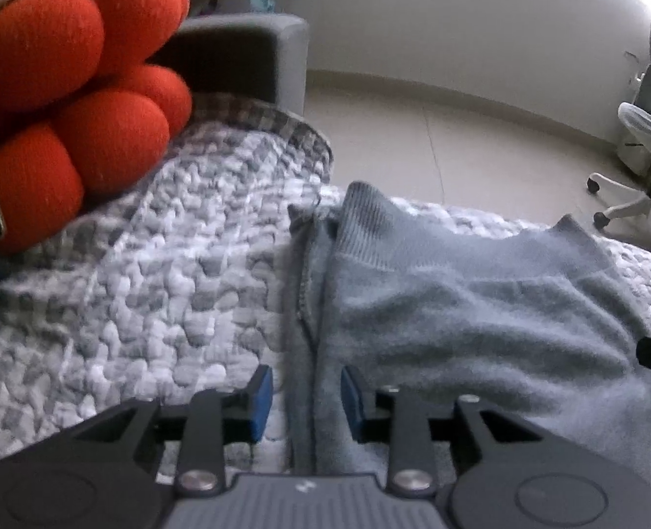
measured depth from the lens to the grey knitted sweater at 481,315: 19.4 cm.
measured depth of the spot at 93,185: 28.2 cm.
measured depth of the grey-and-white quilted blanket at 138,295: 21.5 cm.
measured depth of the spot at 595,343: 18.9 cm.
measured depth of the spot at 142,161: 30.9 cm.
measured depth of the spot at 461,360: 17.5 cm.
